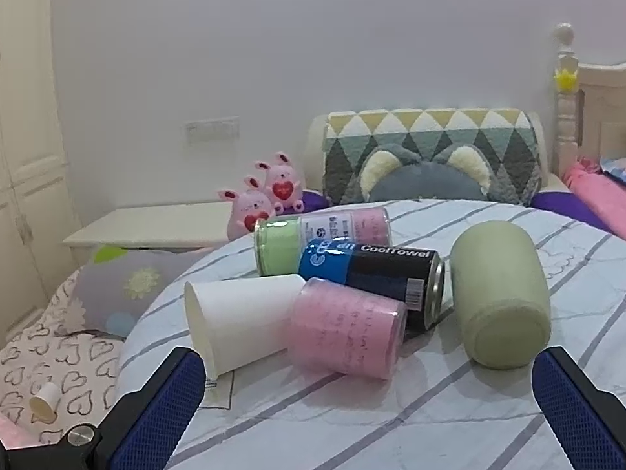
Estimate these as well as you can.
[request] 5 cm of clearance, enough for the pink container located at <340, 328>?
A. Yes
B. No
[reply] B.
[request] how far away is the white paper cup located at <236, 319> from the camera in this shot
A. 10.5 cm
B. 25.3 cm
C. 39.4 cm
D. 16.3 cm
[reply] B.
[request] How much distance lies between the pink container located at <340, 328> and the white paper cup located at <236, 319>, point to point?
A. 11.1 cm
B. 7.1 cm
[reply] B.
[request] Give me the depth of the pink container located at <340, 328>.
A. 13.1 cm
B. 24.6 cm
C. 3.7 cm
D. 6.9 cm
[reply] B.
